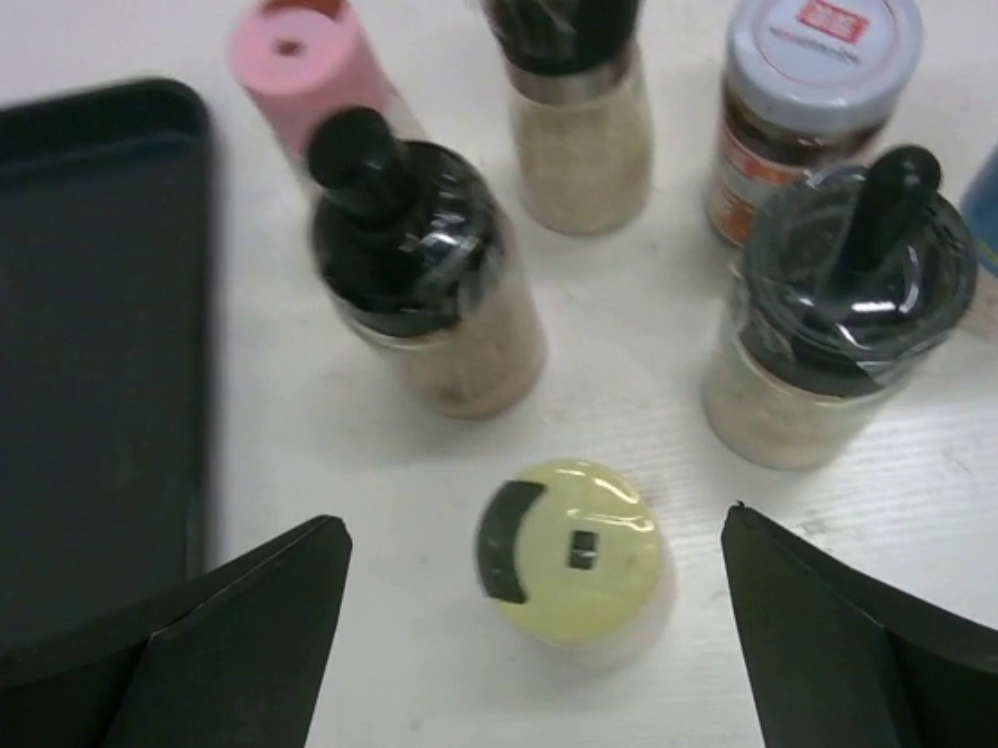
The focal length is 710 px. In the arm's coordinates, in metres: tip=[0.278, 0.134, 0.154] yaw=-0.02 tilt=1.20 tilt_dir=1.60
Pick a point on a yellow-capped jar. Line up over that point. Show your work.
Yellow-capped jar: pixel (572, 556)
Where the gripper would land: (554, 553)
Error right in the picture ~ 0.005 m
Error up in the picture ~ -0.001 m
Picture right, in the arm's axes = (cos(yaw), sin(yaw)) = (cos(-0.02), sin(-0.02)) = (1.000, -0.020)
Picture up, in the arm's axes = (-sin(yaw), cos(yaw)) = (0.020, 1.000)
Move = error right * picture right + error up * picture up = 0.005 * (1.000, -0.020) + (-0.001) * (0.020, 1.000) = (0.005, -0.001) m
Target = tip + move = (0.278, 0.134) + (0.005, -0.001) = (0.283, 0.133) m
Distance to move = sqrt(0.005**2 + (-0.001)**2) = 0.005 m
Lined up already (within 0.02 m)? 0.005 < 0.02, so yes
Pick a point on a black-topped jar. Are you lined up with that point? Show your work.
Black-topped jar: pixel (419, 270)
Where the gripper would land: (554, 553)
Error right in the picture ~ -0.038 m
Error up in the picture ~ 0.082 m
Picture right, in the arm's axes = (cos(yaw), sin(yaw)) = (cos(-0.02), sin(-0.02)) = (1.000, -0.020)
Picture up, in the arm's axes = (-sin(yaw), cos(yaw)) = (0.020, 1.000)
Move = error right * picture right + error up * picture up = -0.038 * (1.000, -0.020) + 0.082 * (0.020, 1.000) = (-0.036, 0.083) m
Target = tip + move = (0.278, 0.134) + (-0.036, 0.083) = (0.242, 0.217) m
Distance to move = sqrt((-0.036)**2 + 0.083**2) = 0.090 m
Lined up (within 0.02 m)? 0.090 >= 0.02, so no
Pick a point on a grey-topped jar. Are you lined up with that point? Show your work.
Grey-topped jar: pixel (842, 306)
Where the gripper would land: (554, 553)
Error right in the picture ~ 0.077 m
Error up in the picture ~ 0.060 m
Picture right, in the arm's axes = (cos(yaw), sin(yaw)) = (cos(-0.02), sin(-0.02)) = (1.000, -0.020)
Picture up, in the arm's axes = (-sin(yaw), cos(yaw)) = (0.020, 1.000)
Move = error right * picture right + error up * picture up = 0.077 * (1.000, -0.020) + 0.060 * (0.020, 1.000) = (0.078, 0.058) m
Target = tip + move = (0.278, 0.134) + (0.078, 0.058) = (0.356, 0.192) m
Distance to move = sqrt(0.078**2 + 0.058**2) = 0.097 m
Lined up (within 0.02 m)? 0.097 >= 0.02, so no
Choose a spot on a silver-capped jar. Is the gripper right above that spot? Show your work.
Silver-capped jar: pixel (815, 92)
Where the gripper would land: (554, 553)
Error right in the picture ~ 0.084 m
Error up in the picture ~ 0.145 m
Picture right, in the arm's axes = (cos(yaw), sin(yaw)) = (cos(-0.02), sin(-0.02)) = (1.000, -0.020)
Picture up, in the arm's axes = (-sin(yaw), cos(yaw)) = (0.020, 1.000)
Move = error right * picture right + error up * picture up = 0.084 * (1.000, -0.020) + 0.145 * (0.020, 1.000) = (0.087, 0.143) m
Target = tip + move = (0.278, 0.134) + (0.087, 0.143) = (0.365, 0.277) m
Distance to move = sqrt(0.087**2 + 0.143**2) = 0.167 m
Lined up (within 0.02 m)? 0.167 >= 0.02, so no
